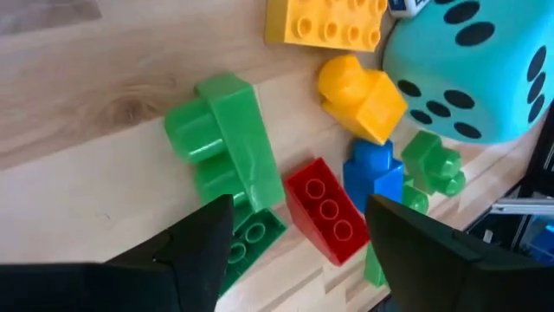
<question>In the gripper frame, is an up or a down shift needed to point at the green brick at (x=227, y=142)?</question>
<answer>up</answer>
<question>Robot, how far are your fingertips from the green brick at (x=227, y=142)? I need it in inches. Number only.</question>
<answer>1.7</answer>
